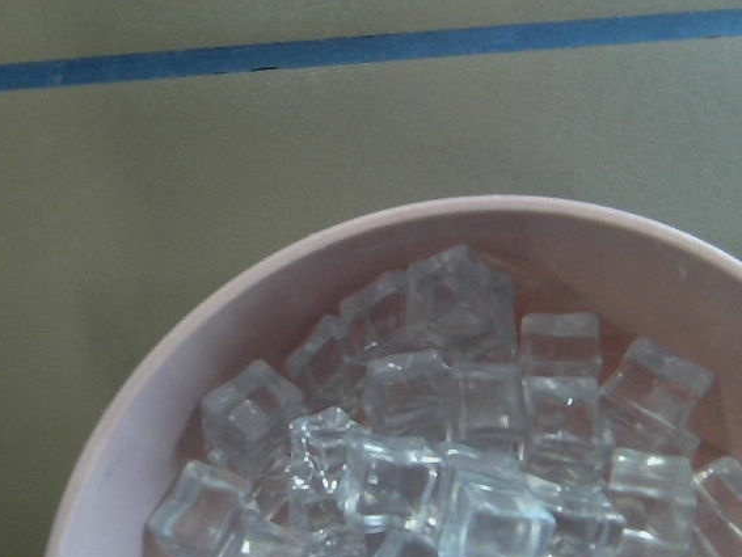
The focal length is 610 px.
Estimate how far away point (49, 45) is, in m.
0.228
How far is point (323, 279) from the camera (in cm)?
15.7
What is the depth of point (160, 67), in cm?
22.9
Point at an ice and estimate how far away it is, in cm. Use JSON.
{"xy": [193, 523], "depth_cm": 17.7}
